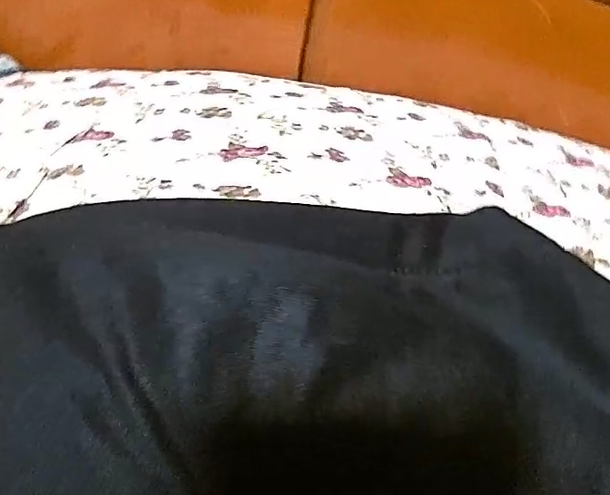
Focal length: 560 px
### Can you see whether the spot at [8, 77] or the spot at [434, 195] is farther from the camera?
spot at [8, 77]

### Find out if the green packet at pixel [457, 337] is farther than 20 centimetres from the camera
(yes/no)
Not in the image

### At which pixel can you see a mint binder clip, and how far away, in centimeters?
Mint binder clip not found

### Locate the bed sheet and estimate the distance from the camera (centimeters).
[297, 142], 35.0 centimetres

